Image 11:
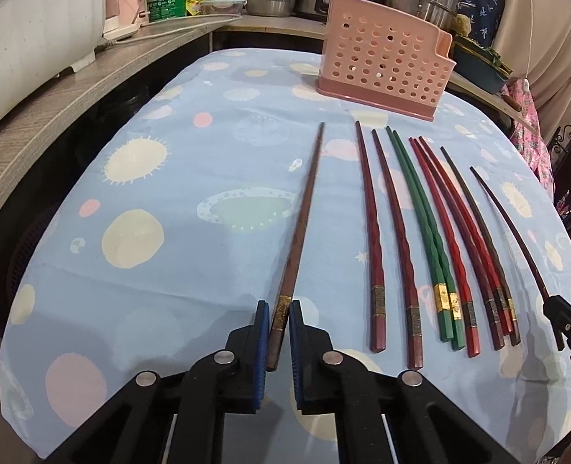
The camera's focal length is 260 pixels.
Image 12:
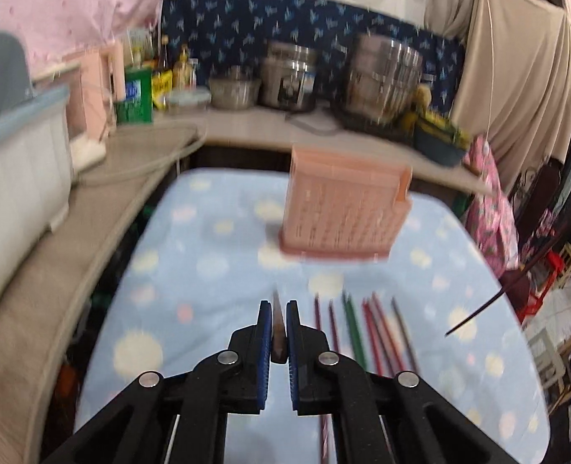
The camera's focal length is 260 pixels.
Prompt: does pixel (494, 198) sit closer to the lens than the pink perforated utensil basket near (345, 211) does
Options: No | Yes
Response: No

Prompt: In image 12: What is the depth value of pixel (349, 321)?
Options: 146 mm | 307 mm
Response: 307 mm

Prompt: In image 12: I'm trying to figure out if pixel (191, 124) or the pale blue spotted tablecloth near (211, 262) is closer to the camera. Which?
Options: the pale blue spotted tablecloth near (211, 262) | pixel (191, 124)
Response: the pale blue spotted tablecloth near (211, 262)

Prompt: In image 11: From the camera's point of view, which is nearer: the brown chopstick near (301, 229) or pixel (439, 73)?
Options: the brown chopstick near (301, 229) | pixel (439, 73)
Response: the brown chopstick near (301, 229)

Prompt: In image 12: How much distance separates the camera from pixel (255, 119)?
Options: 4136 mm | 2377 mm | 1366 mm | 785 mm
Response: 785 mm

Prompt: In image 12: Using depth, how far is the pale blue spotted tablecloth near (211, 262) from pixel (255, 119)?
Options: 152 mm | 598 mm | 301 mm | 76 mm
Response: 598 mm

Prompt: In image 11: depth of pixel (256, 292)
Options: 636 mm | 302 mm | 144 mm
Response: 144 mm

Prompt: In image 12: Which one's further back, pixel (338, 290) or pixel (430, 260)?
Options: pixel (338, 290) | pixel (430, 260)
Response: pixel (430, 260)

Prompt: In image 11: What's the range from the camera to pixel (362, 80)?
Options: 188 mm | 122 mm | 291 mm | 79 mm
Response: 291 mm

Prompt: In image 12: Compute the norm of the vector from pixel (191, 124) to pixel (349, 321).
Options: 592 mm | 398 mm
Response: 592 mm

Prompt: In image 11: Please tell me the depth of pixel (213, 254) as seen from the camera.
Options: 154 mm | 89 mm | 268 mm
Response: 154 mm

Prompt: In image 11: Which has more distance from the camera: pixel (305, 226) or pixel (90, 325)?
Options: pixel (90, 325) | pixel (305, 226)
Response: pixel (305, 226)

